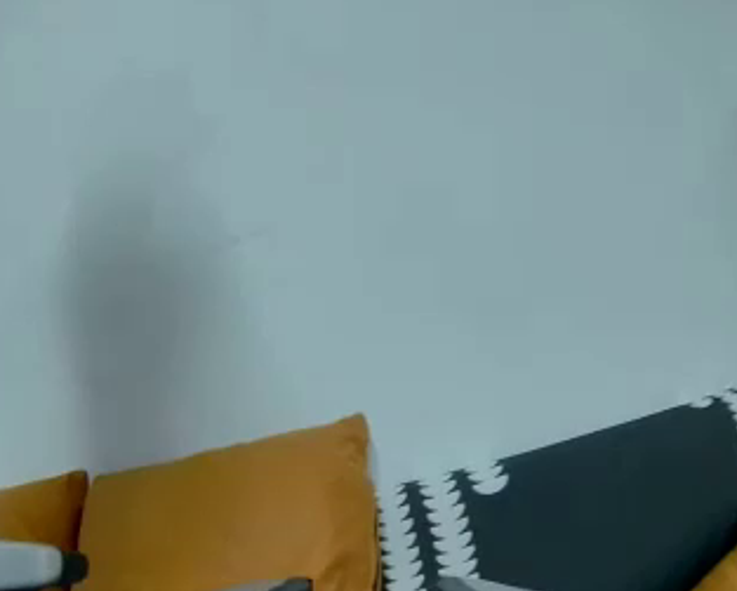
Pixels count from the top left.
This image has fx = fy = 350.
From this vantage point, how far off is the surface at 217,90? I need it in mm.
500 mm

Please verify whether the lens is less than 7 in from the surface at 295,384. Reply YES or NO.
NO

